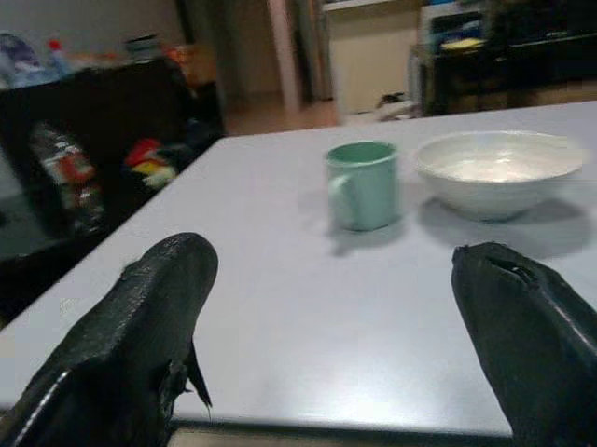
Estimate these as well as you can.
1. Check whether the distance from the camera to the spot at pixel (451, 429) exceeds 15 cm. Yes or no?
yes
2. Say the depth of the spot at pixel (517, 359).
roughly 7.2 cm
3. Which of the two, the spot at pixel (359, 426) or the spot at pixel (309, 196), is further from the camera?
the spot at pixel (309, 196)
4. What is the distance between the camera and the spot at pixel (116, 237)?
roughly 50.2 cm
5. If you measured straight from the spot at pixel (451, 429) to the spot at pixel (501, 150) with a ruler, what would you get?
roughly 34.5 cm
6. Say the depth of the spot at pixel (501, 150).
roughly 44.6 cm
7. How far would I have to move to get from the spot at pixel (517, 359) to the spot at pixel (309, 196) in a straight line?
roughly 44.2 cm
